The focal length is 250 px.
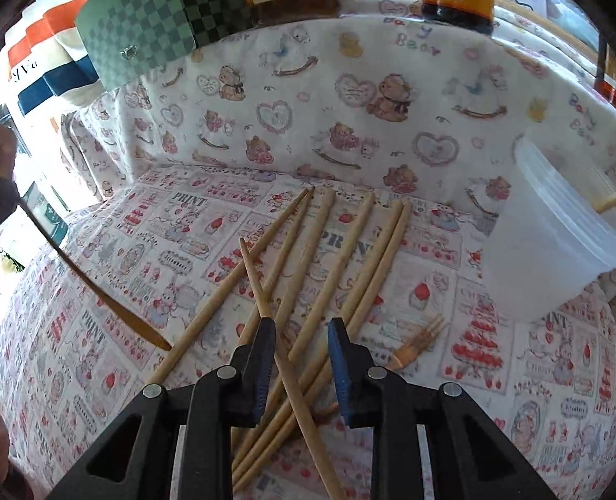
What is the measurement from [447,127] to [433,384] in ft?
0.539

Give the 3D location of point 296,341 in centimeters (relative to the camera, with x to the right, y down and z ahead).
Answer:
(-0.6, 5.3, 13.9)

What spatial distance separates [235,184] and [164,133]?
126 millimetres

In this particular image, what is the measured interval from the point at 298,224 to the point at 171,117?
7.71 inches

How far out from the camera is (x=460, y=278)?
0.151 meters

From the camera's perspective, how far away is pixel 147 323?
0.157 meters

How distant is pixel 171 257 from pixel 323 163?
0.512 ft

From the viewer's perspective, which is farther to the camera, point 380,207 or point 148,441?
point 380,207

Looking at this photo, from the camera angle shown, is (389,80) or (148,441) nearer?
(148,441)

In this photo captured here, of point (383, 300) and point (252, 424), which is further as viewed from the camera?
point (383, 300)

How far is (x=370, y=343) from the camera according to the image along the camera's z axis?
135mm

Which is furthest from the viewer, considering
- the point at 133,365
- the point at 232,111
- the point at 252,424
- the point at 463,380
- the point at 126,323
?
the point at 232,111

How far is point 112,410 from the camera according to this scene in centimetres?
11.3

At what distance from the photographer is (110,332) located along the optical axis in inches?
6.06

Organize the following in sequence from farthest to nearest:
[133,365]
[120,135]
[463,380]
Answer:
[120,135]
[133,365]
[463,380]

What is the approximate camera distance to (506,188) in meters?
0.146

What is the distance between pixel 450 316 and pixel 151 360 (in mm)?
204

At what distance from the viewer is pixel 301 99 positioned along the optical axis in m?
0.166

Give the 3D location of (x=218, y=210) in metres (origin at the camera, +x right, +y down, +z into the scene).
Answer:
(-0.083, -0.037, 0.222)

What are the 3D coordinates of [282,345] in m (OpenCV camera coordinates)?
(-0.015, 0.055, 0.137)

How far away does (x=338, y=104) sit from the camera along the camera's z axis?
0.523 ft

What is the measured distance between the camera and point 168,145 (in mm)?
256

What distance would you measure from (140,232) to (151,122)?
14.1cm
